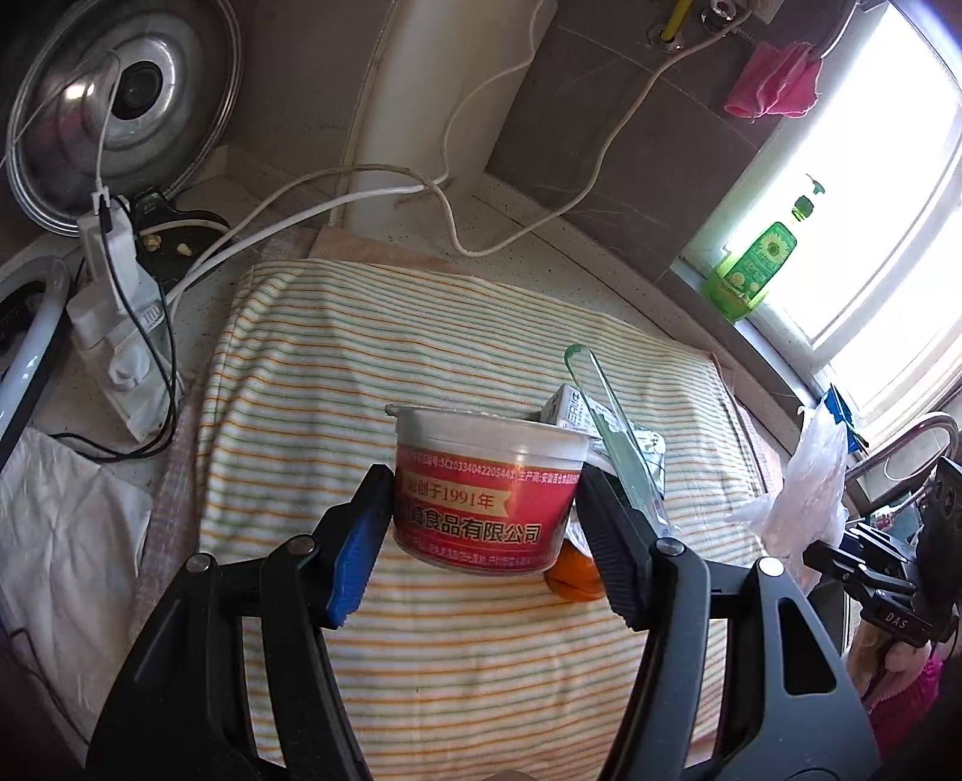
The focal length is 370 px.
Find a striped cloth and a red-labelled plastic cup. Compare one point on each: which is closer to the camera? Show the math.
Striped cloth: pixel (421, 337), depth ≈ 30.0 cm
Red-labelled plastic cup: pixel (487, 487), depth ≈ 8.7 cm
Comparison: 8.7 < 30.0
Answer: red-labelled plastic cup
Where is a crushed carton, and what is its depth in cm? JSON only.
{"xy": [578, 406], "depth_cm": 27.5}
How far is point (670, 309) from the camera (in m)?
0.524
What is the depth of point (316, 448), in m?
0.215
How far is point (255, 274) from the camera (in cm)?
26.9
